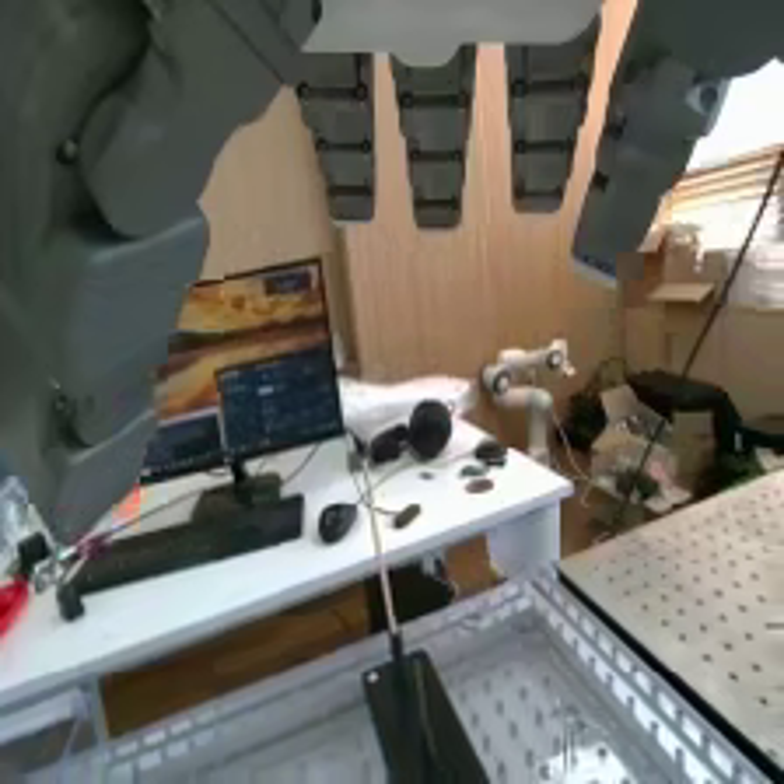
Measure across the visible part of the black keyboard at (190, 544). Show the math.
Real size ≈ 43.0 cm
Endpoints: (80, 573), (303, 515)
Apparent size = √((303 − 80)² + (573 − 515)²) = 230 px
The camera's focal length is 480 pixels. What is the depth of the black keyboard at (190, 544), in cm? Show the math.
Distance from the camera = focal length × real size / apparent size = 480 × 43.0 / 230 = 89.7 cm
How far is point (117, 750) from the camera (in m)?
0.449
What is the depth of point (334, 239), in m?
2.807
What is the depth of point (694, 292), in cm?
270.5
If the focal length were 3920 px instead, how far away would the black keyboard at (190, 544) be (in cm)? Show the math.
Distance from the camera = focal length × real size / apparent size = 3920 × 43.0 / 230 = 732.9 cm
